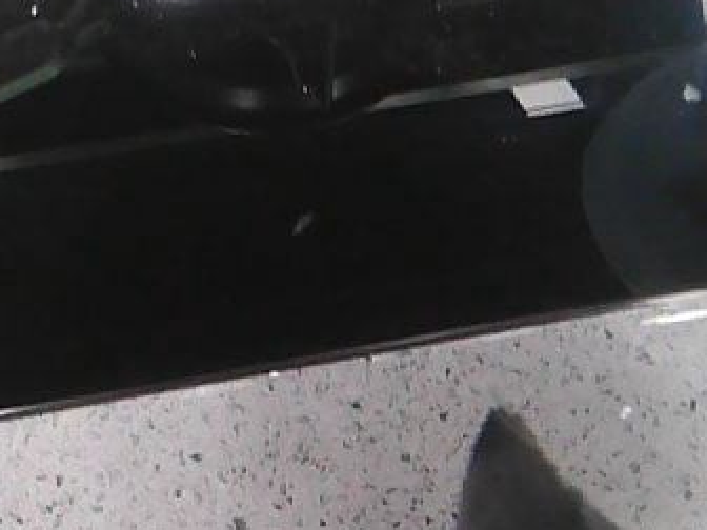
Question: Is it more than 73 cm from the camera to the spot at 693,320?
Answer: No

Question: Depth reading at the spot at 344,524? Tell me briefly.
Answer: The camera is separated from the spot at 344,524 by 27.2 cm.

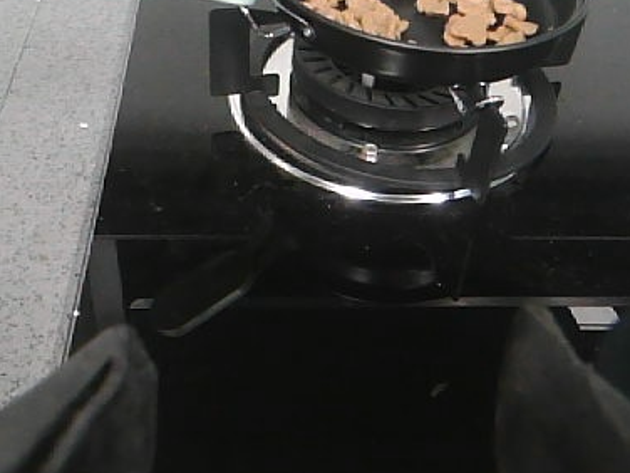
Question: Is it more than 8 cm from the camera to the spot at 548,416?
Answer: Yes

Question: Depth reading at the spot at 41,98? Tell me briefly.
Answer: The camera is separated from the spot at 41,98 by 44.8 cm.

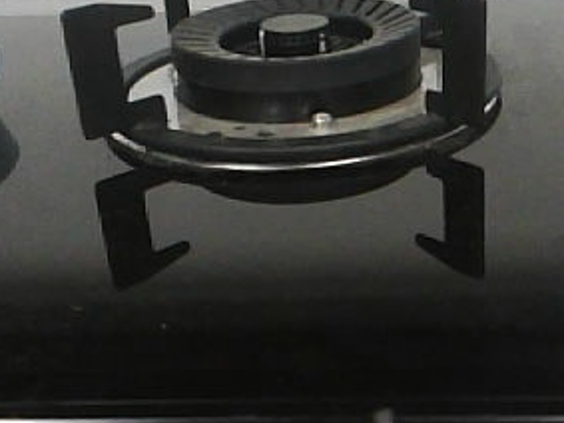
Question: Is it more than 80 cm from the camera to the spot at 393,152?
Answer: No

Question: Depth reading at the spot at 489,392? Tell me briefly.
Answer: The camera is separated from the spot at 489,392 by 23.8 cm.

